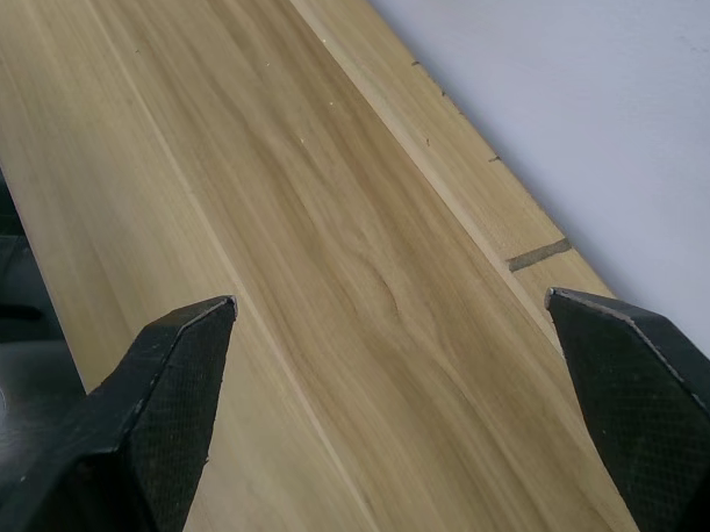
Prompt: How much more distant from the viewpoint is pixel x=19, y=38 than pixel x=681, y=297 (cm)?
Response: About 9cm further away.

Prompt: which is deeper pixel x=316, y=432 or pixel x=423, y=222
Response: Farther: pixel x=423, y=222

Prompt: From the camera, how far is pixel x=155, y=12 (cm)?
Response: Roughly 35cm from the viewpoint.

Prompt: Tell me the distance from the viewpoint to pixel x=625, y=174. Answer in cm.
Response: Pixel x=625, y=174 sits about 24cm away.

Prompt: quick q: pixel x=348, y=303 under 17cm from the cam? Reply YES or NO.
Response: NO

